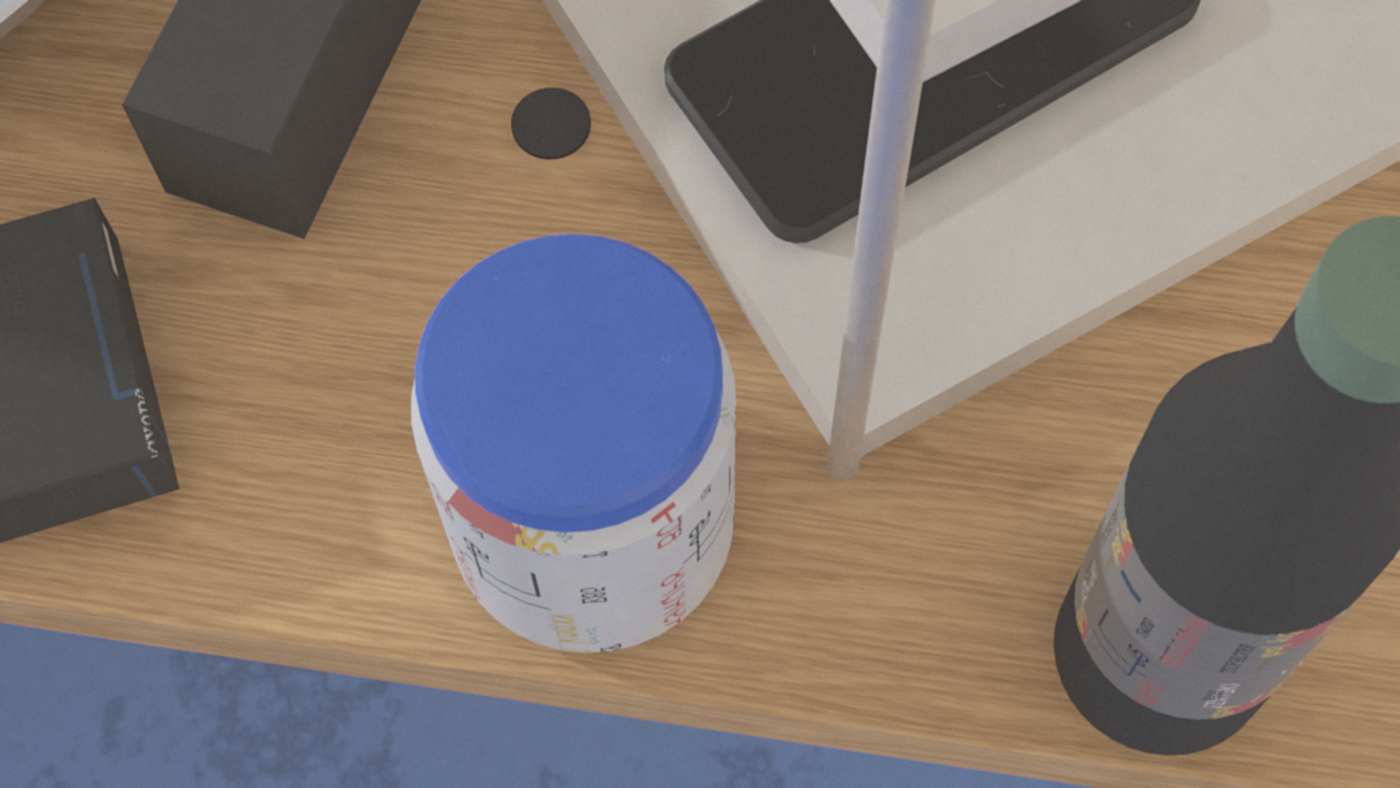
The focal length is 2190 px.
The distance between the lens and the bottle located at column 1246, row 516 is 45 centimeters.
The jar located at column 579, row 440 lies at roughly 51 centimeters from the camera.
In this image, the depth of the coin located at column 551, row 123 is roughly 67 centimeters.
